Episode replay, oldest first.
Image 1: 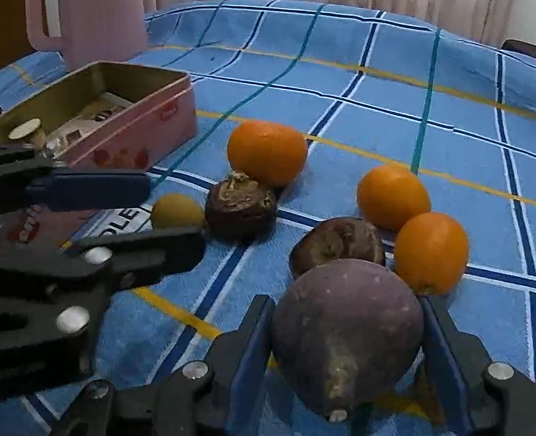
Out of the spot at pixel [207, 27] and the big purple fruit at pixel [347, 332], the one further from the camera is the spot at pixel [207, 27].
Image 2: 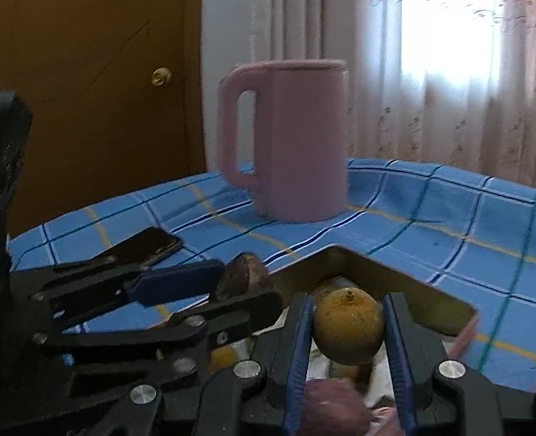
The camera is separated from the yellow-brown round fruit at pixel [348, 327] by four inches.
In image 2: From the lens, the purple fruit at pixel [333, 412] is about six inches away.
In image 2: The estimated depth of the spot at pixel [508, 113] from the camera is forty-three inches.
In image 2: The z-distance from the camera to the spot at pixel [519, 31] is thirty-seven inches.
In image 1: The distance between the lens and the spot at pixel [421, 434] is four inches.
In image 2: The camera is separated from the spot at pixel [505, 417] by two inches.
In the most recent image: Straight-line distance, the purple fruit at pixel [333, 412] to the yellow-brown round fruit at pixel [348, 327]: three inches.
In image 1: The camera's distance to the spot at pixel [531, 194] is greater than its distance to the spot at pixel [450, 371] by five inches.
